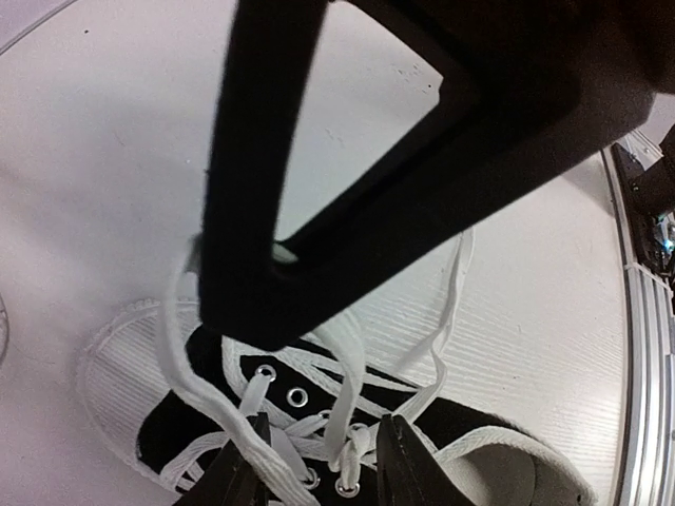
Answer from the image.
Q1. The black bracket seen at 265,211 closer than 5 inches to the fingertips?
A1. yep

